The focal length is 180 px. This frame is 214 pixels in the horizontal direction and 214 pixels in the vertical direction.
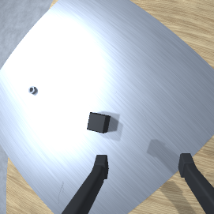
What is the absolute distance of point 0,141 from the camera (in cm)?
31.1

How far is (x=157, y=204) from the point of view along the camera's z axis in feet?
0.76

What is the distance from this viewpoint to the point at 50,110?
0.926 ft

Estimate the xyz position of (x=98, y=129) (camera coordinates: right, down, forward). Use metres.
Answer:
(-0.012, 0.030, 0.234)

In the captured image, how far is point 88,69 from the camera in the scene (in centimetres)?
27.0

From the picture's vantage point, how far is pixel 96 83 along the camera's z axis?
0.868ft

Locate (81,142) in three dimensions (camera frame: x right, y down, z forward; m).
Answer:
(-0.039, 0.053, 0.265)

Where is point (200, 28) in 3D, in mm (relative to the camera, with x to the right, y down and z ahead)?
(140, -124, 230)

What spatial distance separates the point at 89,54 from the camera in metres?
0.27

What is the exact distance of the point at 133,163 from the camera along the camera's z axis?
0.24 meters

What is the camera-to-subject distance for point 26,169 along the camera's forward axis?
0.29 metres

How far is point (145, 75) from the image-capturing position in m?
0.25
